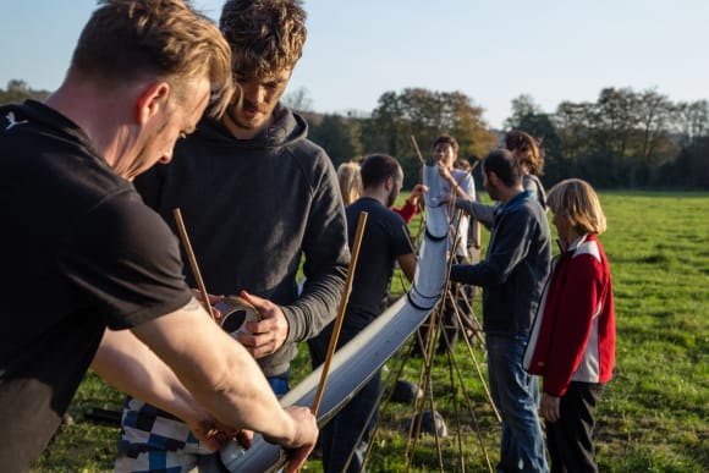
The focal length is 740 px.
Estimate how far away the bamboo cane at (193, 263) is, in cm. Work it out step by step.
Endpoints: (174, 209), (213, 318)
True span ≈ 27.8 cm
Span in the image = √((213 - 174)² + (318 - 209)²) = 116 px
Distance = focal length × true span / span in the image = 740 × 27.8 / 116 = 177.3 cm
